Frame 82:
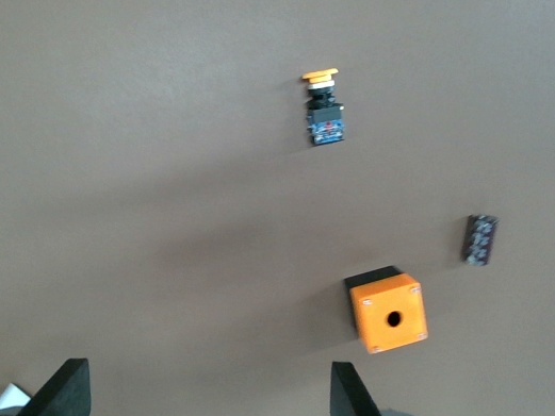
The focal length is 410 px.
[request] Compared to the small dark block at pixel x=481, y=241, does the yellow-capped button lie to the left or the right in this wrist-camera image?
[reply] left
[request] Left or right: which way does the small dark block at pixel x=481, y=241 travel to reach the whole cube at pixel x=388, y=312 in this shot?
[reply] left
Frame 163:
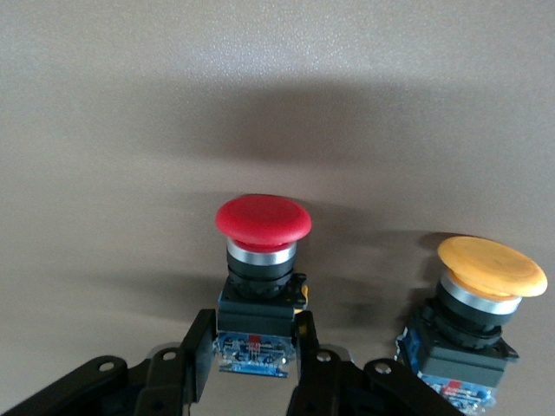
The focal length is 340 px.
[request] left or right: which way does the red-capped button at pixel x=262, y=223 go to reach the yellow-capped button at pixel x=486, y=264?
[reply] right
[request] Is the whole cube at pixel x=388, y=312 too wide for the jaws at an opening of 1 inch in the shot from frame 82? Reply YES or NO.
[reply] YES
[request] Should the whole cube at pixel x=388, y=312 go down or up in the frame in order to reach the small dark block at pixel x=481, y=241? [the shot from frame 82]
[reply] up
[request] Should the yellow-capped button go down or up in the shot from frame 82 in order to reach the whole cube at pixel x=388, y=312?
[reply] down
